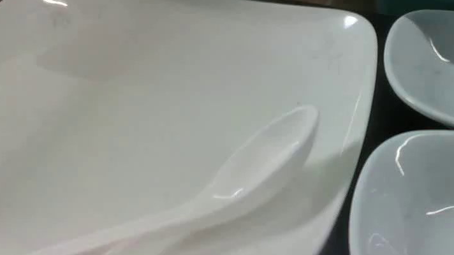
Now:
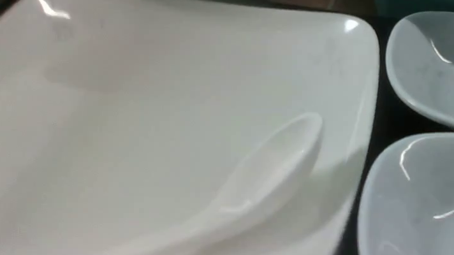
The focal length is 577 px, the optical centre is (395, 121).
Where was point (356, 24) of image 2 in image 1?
[355, 20]
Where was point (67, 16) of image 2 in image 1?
[65, 5]
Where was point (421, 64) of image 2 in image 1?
[418, 62]
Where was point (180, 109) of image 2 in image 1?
[175, 100]
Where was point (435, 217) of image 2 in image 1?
[427, 213]
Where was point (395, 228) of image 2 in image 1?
[387, 223]
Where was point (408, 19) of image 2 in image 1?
[407, 17]
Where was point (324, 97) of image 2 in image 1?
[320, 92]
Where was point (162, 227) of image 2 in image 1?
[153, 216]
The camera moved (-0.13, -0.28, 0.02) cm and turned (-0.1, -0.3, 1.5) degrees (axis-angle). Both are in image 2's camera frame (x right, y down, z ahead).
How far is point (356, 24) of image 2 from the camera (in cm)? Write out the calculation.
In image 1: (355, 20)
Lens distortion: small
Without the rotation = (355, 20) rotated by (0.1, 0.3, -1.5) degrees = (355, 20)
Shift in y = 20 - 24 = -4 px, too small to triangulate
Depth by eye ~ 37.7 cm
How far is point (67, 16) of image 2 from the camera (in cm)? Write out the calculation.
In image 1: (65, 5)
Lens distortion: small
Without the rotation = (65, 5) rotated by (0.1, 0.3, -1.5) degrees = (66, 13)
Shift in y = 13 - 16 = -3 px, too small to triangulate
Depth by eye ~ 37.4 cm
